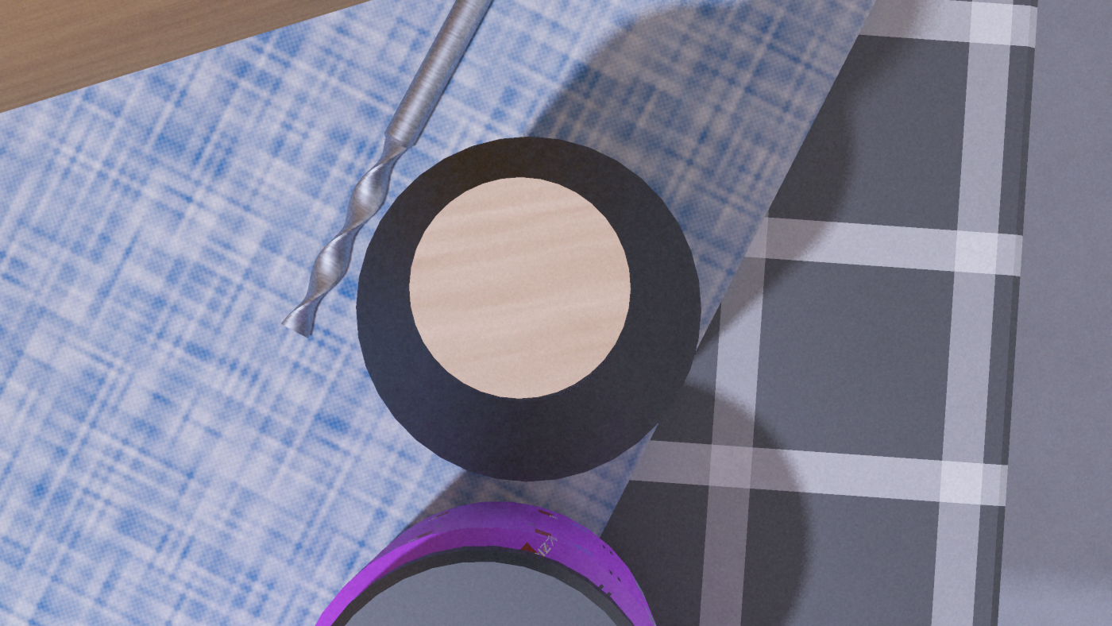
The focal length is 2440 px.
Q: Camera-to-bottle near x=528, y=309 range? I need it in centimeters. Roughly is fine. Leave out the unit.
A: 33
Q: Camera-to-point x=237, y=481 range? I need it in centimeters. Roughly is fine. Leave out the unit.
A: 56
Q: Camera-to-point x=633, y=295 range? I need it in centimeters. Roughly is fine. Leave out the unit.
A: 39
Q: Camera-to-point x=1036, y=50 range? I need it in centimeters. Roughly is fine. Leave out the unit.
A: 150
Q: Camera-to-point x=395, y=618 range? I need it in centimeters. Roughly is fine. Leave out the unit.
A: 43
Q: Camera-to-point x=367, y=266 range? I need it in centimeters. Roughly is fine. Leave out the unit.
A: 42
